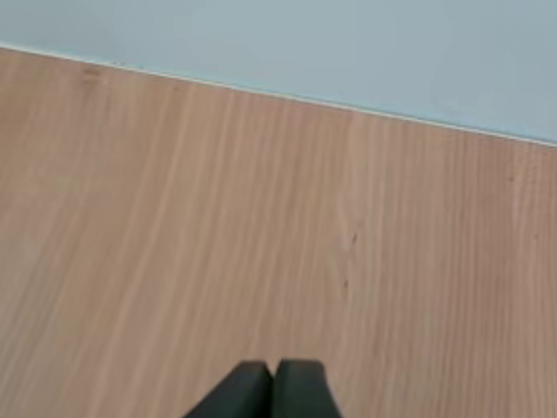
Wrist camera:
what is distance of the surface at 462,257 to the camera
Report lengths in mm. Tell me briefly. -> Looks like 326 mm.
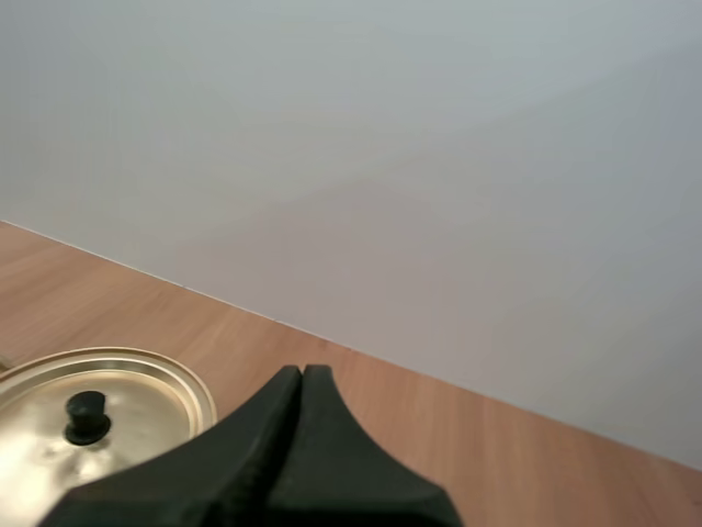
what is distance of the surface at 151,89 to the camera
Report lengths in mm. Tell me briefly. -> Looks like 476 mm.
